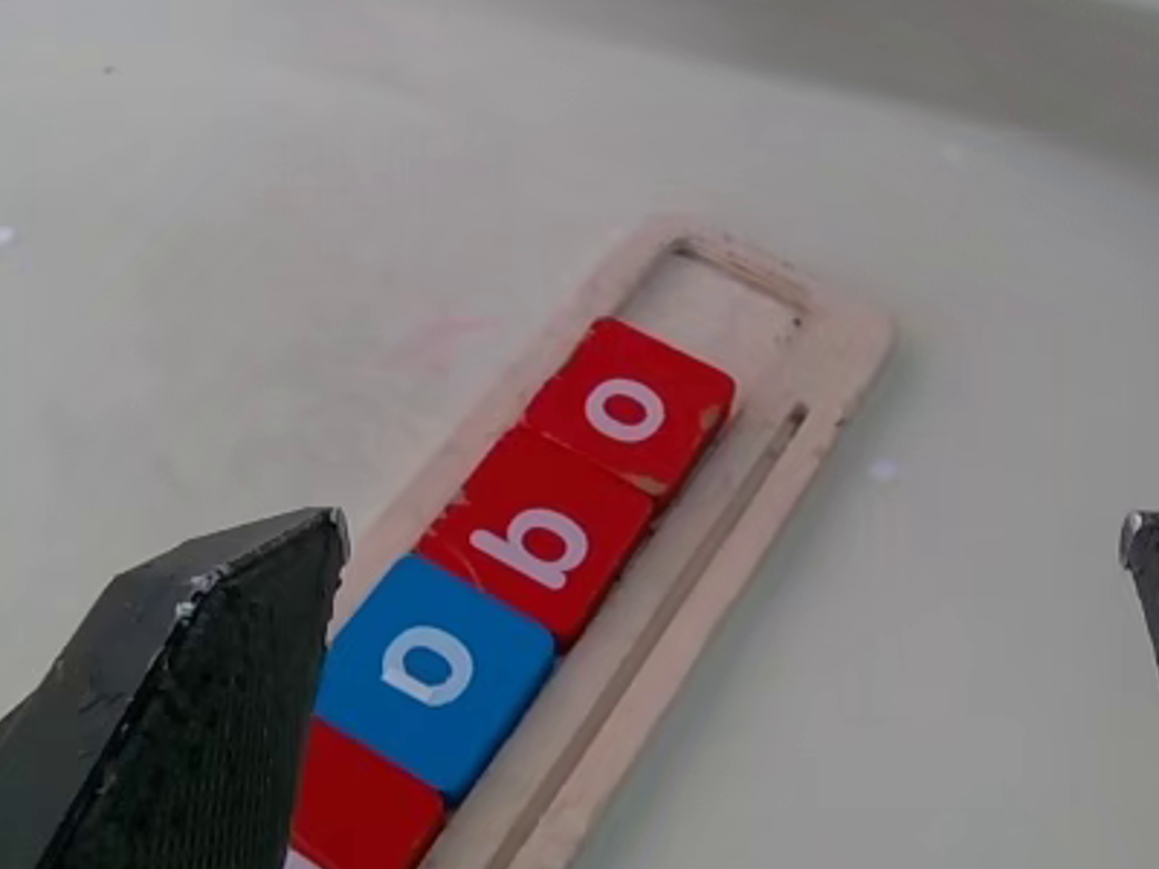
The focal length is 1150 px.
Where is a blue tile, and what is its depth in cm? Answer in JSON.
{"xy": [438, 664], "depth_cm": 18.3}
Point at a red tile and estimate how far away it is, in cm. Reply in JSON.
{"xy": [630, 404], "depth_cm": 21.3}
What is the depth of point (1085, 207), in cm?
26.4
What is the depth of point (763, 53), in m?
0.28
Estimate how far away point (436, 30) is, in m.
0.28
